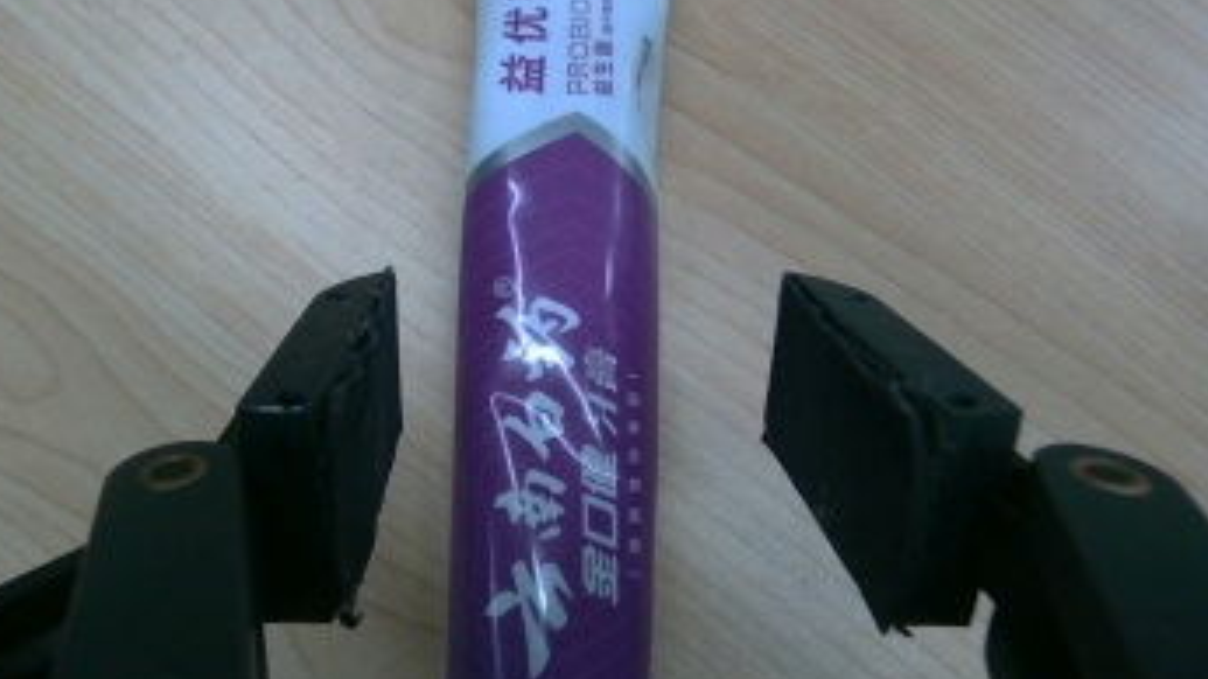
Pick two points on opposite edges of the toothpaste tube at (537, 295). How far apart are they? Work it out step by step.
Real size ≈ 2.8 cm
Edge pixels: (461, 293), (657, 299)
Apparent size = √((657 - 461)² + (299 - 293)²) = 196 px
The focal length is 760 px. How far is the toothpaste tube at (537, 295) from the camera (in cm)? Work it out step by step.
Depth = focal length × real size / apparent size = 760 × 2.8 / 196 = 10.9 cm
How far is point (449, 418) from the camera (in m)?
0.139
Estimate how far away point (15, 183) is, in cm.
14.6
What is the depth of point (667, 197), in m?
0.152
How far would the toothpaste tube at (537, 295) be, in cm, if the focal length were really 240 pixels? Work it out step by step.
Depth = focal length × real size / apparent size = 240 × 2.8 / 196 = 3.4 cm
